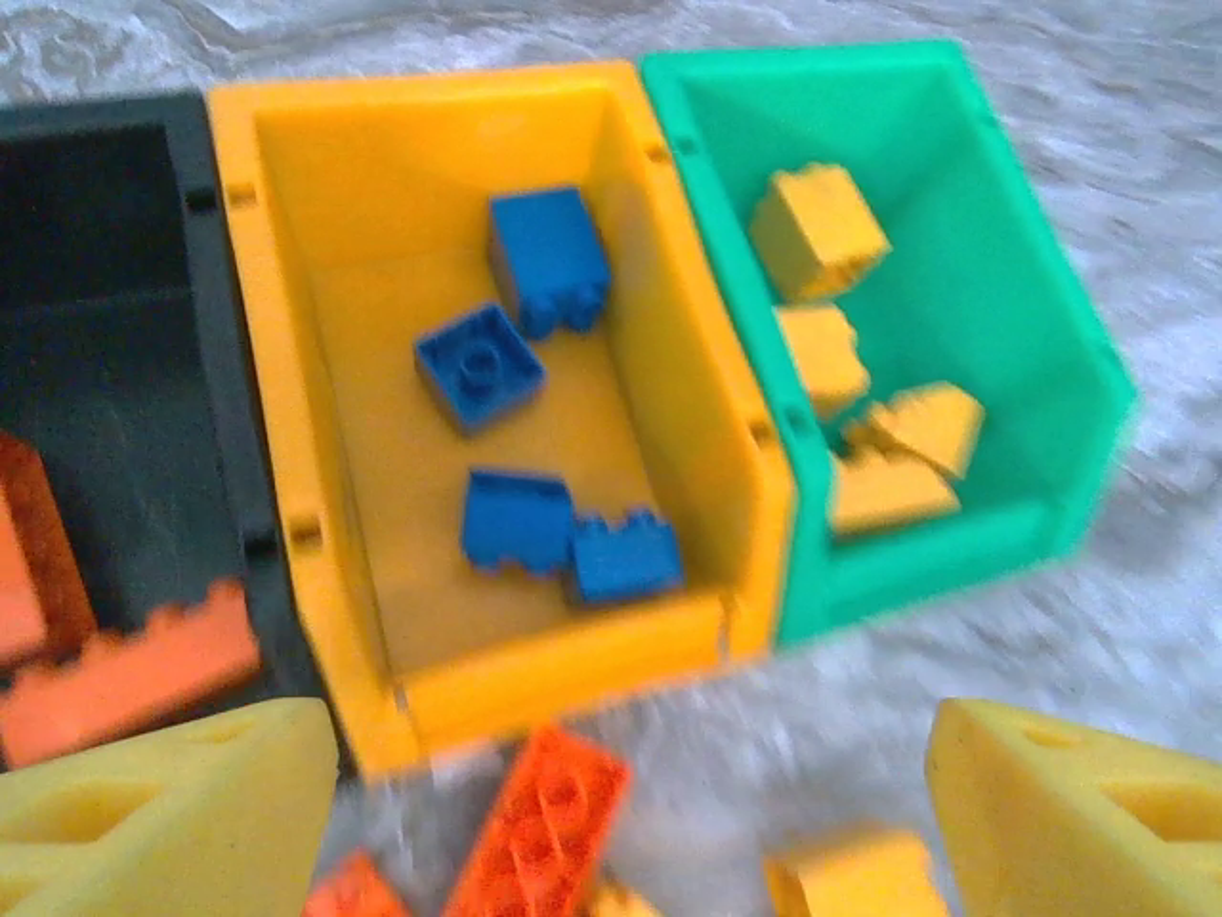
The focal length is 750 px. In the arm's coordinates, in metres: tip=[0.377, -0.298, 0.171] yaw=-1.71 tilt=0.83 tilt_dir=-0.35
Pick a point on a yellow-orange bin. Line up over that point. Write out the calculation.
Yellow-orange bin: at (358, 182)
Going straight down, the gripper lands at: (530, 739)
Offset right in the image ~ -0.061 m
Offset up in the image ~ 0.157 m
Image right, in the arm's axes = (cos(yaw), sin(yaw)) = (cos(-1.71), sin(-1.71)) = (-0.139, -0.990)
Image up, in the arm's axes = (-sin(yaw), cos(yaw)) = (0.990, -0.139)
Move = offset right * image right + offset up * image up = -0.061 * (-0.139, -0.990) + 0.157 * (0.990, -0.139) = (0.164, 0.039) m
New position = tip + move = (0.377, -0.298) + (0.164, 0.039) = (0.541, -0.259) m
Distance to move = sqrt(0.164**2 + 0.039**2) = 0.169 m
Lined up before moving (within 0.02 m)? 0.169 >= 0.02, so no
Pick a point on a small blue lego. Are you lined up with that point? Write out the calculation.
Small blue lego: at (478, 363)
Going straight down, the gripper lands at: (530, 739)
Offset right in the image ~ -0.021 m
Offset up in the image ~ 0.115 m
Image right, in the arm's axes = (cos(yaw), sin(yaw)) = (cos(-1.71), sin(-1.71)) = (-0.139, -0.990)
Image up, in the arm's axes = (-sin(yaw), cos(yaw)) = (0.990, -0.139)
Move = offset right * image right + offset up * image up = -0.021 * (-0.139, -0.990) + 0.115 * (0.990, -0.139) = (0.117, 0.005) m
New position = tip + move = (0.377, -0.298) + (0.117, 0.005) = (0.494, -0.293) m
Distance to move = sqrt(0.117**2 + 0.005**2) = 0.117 m
Lined up (within 0.02 m)? 0.117 >= 0.02, so no
